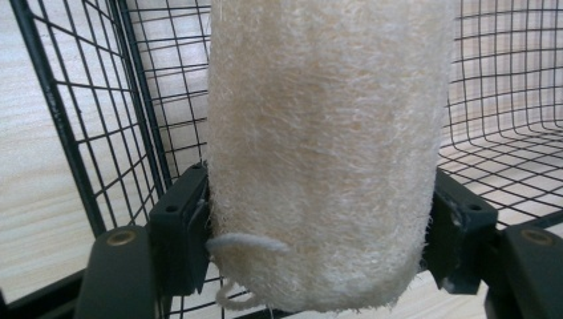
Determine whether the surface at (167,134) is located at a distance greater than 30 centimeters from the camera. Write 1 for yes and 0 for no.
0
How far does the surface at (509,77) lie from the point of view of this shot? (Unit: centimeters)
19.4 centimeters
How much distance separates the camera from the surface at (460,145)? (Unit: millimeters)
193 millimeters
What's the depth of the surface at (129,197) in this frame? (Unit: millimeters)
144 millimeters
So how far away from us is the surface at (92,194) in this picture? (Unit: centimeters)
6.4 centimeters
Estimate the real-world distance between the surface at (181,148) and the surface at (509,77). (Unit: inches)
8.5 inches
